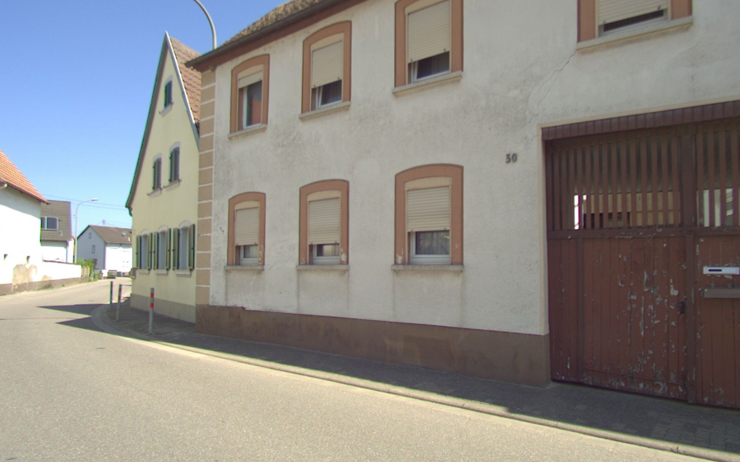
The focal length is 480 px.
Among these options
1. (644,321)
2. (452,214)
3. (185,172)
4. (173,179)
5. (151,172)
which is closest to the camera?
(644,321)

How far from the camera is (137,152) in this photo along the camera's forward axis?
56.7ft

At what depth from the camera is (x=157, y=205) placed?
15.6m

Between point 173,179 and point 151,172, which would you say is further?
point 151,172

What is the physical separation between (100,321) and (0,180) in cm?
1466

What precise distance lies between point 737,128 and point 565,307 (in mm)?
2706

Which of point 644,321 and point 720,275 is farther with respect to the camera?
point 644,321

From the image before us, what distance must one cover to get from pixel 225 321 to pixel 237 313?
448 mm

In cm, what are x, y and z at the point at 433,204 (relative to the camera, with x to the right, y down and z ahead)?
(94, -39, 715)

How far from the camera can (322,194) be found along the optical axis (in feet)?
27.9

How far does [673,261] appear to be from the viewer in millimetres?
5551

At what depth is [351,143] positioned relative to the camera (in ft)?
26.8

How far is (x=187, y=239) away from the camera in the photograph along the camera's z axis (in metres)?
13.9

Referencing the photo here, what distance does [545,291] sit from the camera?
609 centimetres

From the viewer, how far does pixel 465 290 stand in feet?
22.1

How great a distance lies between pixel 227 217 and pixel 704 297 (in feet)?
27.1

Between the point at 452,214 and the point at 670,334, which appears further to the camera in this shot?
the point at 452,214

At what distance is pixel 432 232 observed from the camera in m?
7.62

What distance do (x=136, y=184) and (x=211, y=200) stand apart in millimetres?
9072

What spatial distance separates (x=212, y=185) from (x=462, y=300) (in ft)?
20.8

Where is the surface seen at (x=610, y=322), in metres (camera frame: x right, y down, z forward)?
(2.97, 1.10, 5.92)

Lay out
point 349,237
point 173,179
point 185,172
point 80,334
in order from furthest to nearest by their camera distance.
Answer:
1. point 173,179
2. point 185,172
3. point 80,334
4. point 349,237

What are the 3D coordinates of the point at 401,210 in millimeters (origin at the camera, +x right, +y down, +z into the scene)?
(493, -320, 7461)
